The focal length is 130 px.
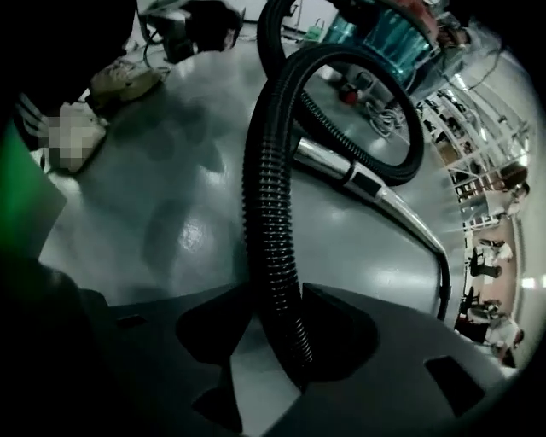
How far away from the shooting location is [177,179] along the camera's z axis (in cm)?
12.1

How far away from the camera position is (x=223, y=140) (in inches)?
5.73

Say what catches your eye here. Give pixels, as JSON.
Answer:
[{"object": "wand", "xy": [366, 184]}, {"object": "hose", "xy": [271, 223]}]

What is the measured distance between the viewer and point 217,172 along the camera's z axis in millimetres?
132

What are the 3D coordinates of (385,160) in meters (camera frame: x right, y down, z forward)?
(0.260, -0.140, 0.236)

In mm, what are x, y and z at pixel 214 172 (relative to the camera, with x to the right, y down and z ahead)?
(-69, -52, 131)

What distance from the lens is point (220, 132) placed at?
0.15m

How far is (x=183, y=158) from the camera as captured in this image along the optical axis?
0.421 ft

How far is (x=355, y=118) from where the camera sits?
250mm

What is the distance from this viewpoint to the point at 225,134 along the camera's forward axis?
0.15 m

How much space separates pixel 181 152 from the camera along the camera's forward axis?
0.425 ft
